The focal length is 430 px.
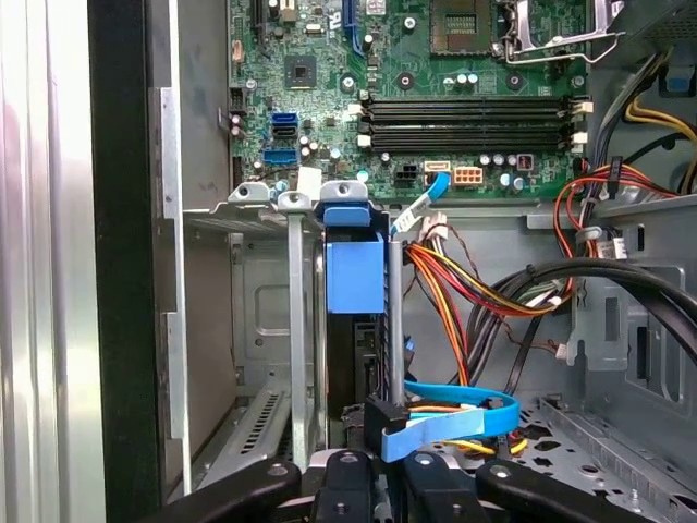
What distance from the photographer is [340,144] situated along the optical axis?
30.0 cm

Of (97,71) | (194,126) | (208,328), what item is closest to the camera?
(97,71)

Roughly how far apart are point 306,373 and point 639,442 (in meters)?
0.22

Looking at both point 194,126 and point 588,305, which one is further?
point 588,305

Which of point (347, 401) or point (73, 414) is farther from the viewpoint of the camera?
point (73, 414)

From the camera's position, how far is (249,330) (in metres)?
0.32

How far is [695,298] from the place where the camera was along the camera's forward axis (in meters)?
0.20

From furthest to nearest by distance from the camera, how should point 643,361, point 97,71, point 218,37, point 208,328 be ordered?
point 643,361 > point 218,37 > point 208,328 > point 97,71

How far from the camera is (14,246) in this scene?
0.32 metres

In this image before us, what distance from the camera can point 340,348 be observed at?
0.545 ft

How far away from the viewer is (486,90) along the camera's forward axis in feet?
0.98

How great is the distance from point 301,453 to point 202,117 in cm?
18.7

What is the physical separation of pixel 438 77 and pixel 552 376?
0.766 ft

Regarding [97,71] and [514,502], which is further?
[97,71]

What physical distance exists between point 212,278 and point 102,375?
128 millimetres

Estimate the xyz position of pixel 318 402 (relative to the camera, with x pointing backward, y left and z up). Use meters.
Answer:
(-0.168, 0.012, -0.053)

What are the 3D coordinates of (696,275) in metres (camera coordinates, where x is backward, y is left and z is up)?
(-0.210, -0.171, -0.004)

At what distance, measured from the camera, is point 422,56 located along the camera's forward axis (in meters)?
0.30

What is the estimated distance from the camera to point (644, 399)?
24.9 centimetres

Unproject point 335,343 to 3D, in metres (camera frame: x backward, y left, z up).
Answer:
(-0.166, 0.005, -0.030)

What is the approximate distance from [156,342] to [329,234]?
7.1cm

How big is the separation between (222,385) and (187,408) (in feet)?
0.42

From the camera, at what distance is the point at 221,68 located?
0.28 m
